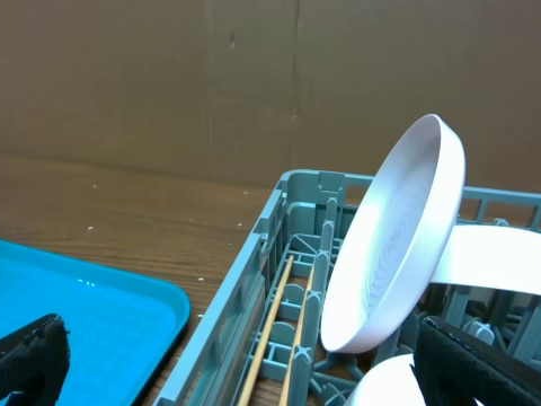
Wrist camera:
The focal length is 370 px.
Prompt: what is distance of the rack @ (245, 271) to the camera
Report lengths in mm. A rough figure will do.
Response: 270 millimeters

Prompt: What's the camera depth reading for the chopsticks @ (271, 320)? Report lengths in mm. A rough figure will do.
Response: 323 millimeters

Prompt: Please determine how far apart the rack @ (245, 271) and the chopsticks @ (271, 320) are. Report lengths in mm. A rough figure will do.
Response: 77 millimeters

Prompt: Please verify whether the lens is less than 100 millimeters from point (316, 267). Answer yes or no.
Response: no

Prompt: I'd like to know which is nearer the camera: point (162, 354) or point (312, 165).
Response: point (162, 354)

